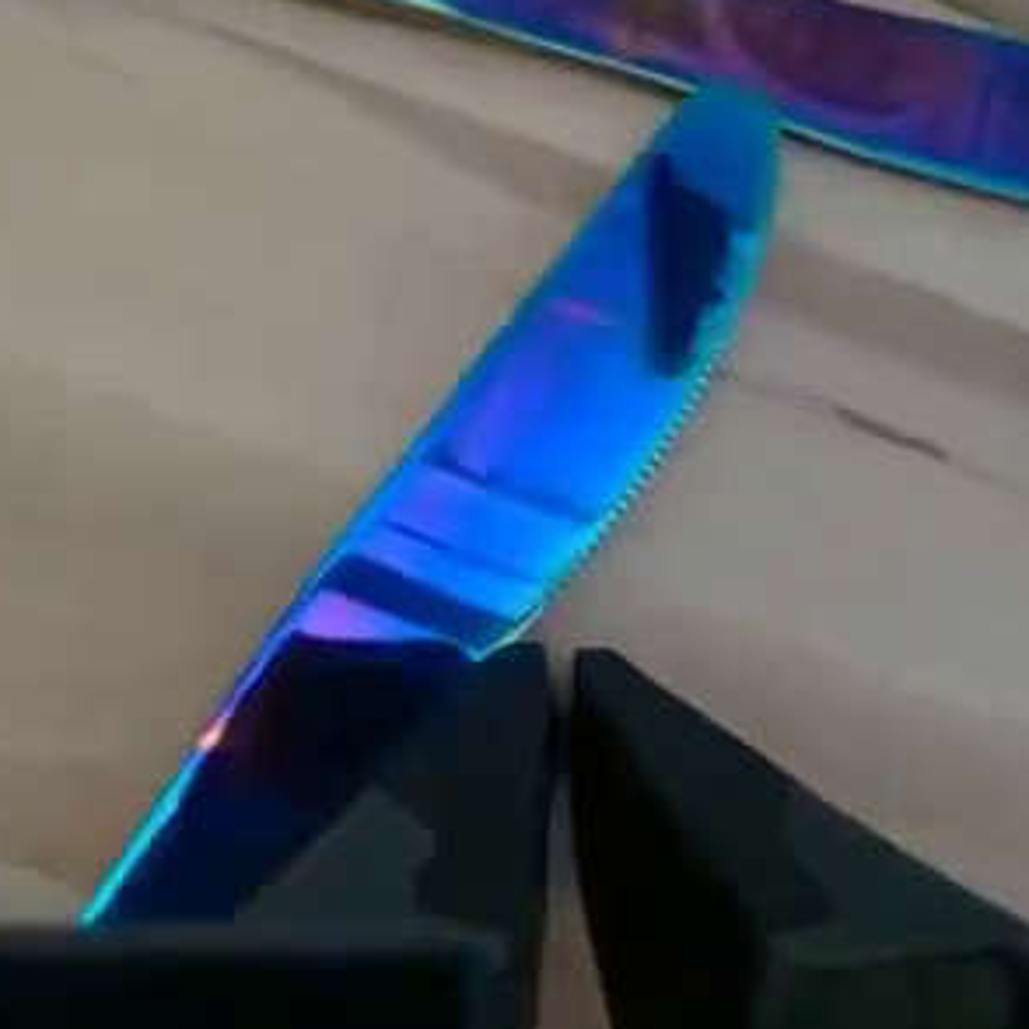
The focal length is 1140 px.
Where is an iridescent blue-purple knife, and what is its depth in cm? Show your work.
Pixel: (509, 488)
Opposite edges: (386, 480), (543, 603)
Span in the image = √((543 - 386)² + (603 - 480)²) = 199 px
Physical span ≈ 1.9 cm
Depth = focal length × physical span / span in the image = 1140 × 1.9 / 199 = 10.9 cm
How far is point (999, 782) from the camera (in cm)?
11.3
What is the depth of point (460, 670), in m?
0.104
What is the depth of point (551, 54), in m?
0.126
